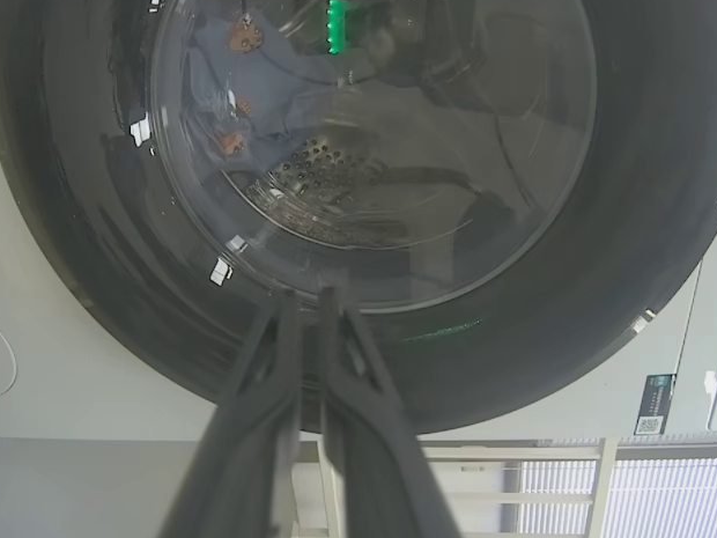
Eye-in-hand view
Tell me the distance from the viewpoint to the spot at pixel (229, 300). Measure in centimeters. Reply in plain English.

The distance between the lens and the spot at pixel (229, 300) is 42.4 cm.

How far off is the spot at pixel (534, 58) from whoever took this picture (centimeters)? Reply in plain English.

Along the camera's viewing axis, the spot at pixel (534, 58) is 37.0 cm out.

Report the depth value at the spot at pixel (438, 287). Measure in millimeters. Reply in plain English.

Seen from the camera, the spot at pixel (438, 287) lies at a depth of 430 mm.

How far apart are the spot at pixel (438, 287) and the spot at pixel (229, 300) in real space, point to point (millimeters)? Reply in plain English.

Between the spot at pixel (438, 287) and the spot at pixel (229, 300), the distance is 158 mm.

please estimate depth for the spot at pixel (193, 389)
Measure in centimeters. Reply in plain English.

In camera coordinates, the spot at pixel (193, 389) has a depth of 43.4 cm.

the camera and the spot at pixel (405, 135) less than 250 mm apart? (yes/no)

No

